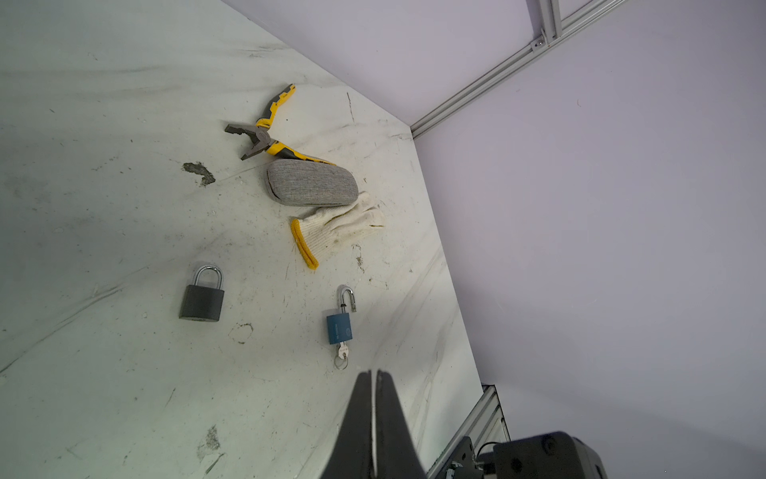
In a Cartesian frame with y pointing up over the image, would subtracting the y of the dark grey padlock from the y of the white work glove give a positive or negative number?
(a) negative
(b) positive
(b)
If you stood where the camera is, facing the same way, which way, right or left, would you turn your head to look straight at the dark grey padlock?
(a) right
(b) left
(b)
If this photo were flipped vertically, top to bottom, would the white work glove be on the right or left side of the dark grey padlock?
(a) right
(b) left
(a)
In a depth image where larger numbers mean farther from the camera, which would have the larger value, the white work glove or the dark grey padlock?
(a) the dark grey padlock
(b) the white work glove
(b)
